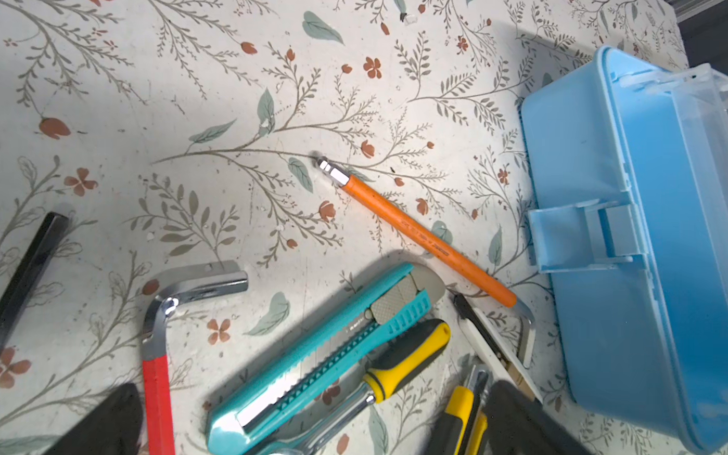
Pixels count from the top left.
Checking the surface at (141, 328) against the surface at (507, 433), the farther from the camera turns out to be the surface at (141, 328).
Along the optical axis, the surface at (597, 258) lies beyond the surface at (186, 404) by 12.5 cm.
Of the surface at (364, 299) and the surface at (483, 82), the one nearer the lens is the surface at (364, 299).
